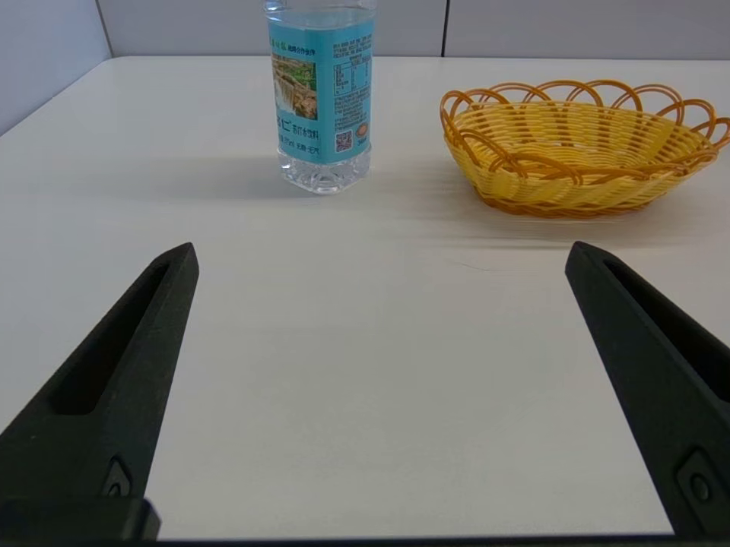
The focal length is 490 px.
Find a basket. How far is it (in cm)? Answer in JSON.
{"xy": [579, 144], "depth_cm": 36.3}
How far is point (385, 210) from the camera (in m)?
0.330
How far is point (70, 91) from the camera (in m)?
0.511
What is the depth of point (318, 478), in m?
0.185
